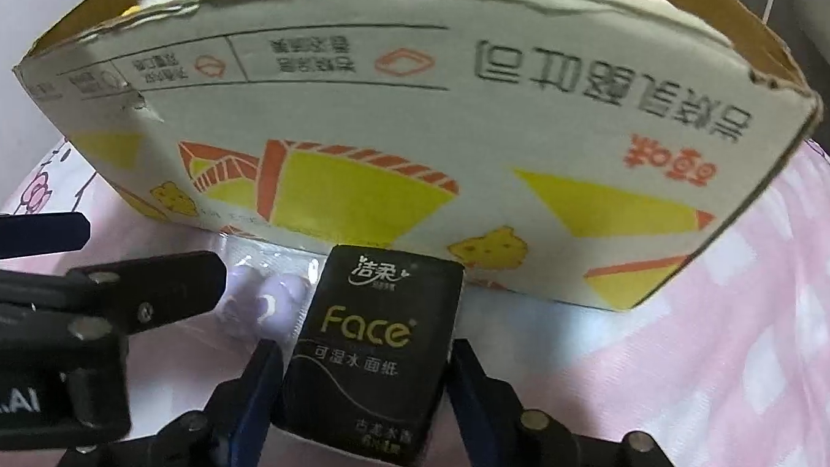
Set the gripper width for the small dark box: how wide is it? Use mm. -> 43 mm
